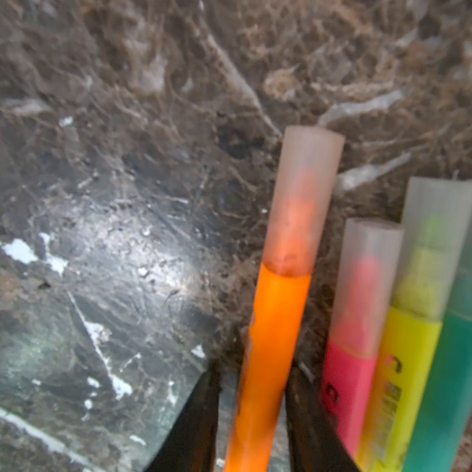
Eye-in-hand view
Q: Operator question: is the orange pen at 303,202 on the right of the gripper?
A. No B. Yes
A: B
